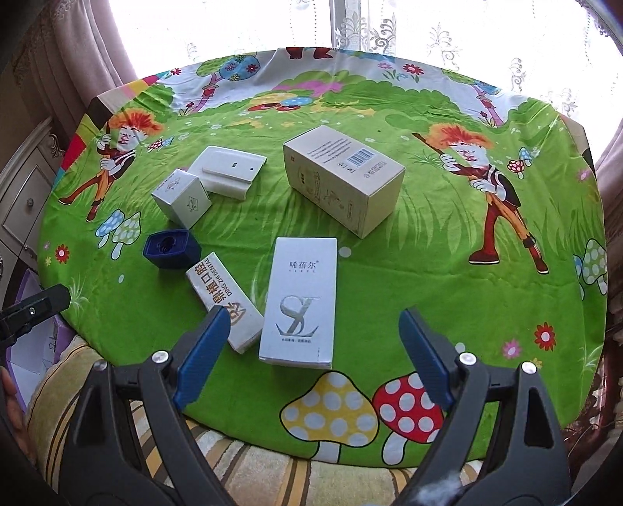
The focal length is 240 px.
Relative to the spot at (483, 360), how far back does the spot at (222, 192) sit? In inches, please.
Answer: 3.9 in
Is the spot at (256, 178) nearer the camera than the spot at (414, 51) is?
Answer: yep
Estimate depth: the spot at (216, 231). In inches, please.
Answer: 8.4 in
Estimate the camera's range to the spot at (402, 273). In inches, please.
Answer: 7.1 in
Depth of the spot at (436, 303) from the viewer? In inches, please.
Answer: 6.4 in
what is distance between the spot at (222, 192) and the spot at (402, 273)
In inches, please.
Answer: 7.5 in
